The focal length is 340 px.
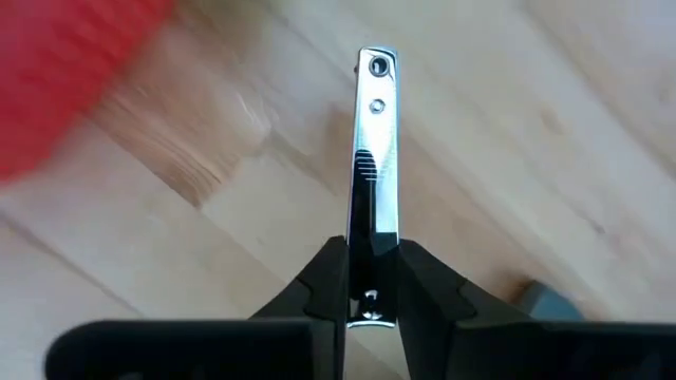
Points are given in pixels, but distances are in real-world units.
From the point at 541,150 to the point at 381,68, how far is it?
0.092 metres

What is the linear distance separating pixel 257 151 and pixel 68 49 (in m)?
0.074

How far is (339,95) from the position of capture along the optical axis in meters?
0.136

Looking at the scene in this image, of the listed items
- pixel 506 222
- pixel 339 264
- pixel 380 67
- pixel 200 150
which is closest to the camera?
pixel 339 264

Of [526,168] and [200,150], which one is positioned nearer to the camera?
[200,150]

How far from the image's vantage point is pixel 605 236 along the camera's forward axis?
0.517ft

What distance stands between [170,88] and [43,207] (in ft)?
0.203

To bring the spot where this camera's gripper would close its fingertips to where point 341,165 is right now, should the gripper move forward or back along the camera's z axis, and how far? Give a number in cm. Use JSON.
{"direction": "forward", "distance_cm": 2.8}

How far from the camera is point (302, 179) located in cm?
13.5

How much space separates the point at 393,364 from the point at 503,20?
0.504 ft

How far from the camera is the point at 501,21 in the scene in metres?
0.145

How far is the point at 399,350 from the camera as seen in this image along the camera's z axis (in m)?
0.145

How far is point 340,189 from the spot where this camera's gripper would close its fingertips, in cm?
3.6

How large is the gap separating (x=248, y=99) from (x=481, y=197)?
10.4 centimetres

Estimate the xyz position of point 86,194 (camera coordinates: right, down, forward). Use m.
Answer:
(-0.092, 0.001, 0.123)

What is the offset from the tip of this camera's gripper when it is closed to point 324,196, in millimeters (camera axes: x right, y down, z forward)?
(-16, -16, 28)

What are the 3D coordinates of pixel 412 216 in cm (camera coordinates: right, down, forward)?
(3.1, 1.1, 14.3)

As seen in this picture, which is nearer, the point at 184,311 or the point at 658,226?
the point at 184,311

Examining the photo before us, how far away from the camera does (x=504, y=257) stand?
5.91 inches

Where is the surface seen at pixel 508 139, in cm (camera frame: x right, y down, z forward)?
(7.3, -2.2, 14.8)

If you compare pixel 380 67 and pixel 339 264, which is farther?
pixel 380 67

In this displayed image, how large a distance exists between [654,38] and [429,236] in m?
0.140

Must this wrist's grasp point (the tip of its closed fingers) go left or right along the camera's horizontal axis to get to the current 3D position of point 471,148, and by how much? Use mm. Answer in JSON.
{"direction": "right", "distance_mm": 46}

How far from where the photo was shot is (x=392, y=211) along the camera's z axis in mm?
98

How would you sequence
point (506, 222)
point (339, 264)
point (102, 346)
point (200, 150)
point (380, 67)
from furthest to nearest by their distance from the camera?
point (506, 222) > point (200, 150) > point (380, 67) > point (339, 264) > point (102, 346)

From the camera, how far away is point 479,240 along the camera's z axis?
0.148 meters

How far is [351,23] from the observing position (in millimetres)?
135
